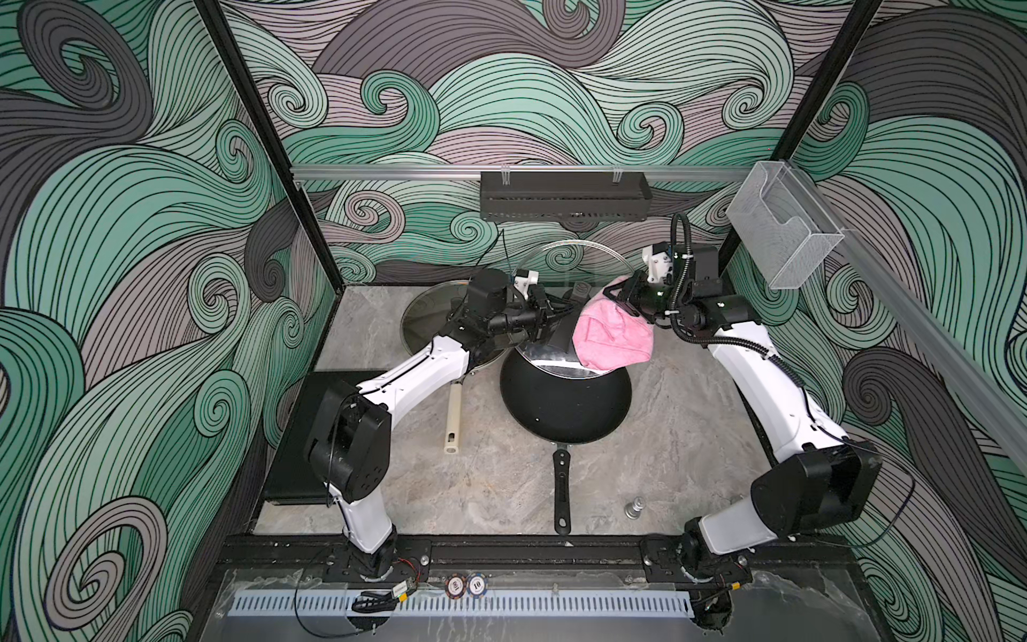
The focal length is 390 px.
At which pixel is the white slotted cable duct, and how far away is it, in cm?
(243, 604), 70.9 cm
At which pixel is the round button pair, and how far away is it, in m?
(457, 586), 0.721 m
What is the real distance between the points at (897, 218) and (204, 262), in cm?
124.8
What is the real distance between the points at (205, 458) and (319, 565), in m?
0.30
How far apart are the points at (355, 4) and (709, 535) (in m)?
1.14
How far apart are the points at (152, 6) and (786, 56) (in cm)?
115.3
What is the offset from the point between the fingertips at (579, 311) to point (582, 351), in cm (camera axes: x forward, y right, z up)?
2.0, 1.0, -8.0
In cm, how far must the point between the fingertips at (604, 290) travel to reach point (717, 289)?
23.0
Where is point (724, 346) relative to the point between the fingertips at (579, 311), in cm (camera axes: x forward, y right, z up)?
-22.4, 15.5, -5.2
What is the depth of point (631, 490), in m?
0.84
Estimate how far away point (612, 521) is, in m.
0.80
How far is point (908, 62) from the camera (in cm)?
66.9
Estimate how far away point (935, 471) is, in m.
0.62
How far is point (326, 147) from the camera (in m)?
0.94
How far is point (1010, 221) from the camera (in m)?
0.53
